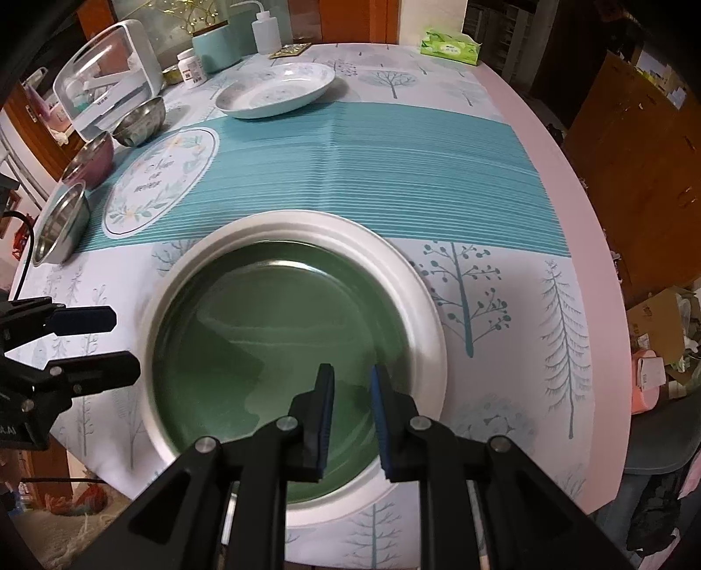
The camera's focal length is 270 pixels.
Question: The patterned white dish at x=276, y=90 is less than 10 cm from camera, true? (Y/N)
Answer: N

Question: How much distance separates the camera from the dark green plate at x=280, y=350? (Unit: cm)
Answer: Roughly 17.0 cm

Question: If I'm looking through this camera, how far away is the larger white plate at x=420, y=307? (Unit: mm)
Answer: Roughly 167 mm

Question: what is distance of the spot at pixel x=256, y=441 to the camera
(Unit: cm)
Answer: Roughly 6.9 cm

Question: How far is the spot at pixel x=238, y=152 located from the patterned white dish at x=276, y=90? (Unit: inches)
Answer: Roughly 6.4 in

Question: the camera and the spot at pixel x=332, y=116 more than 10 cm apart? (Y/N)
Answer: Y

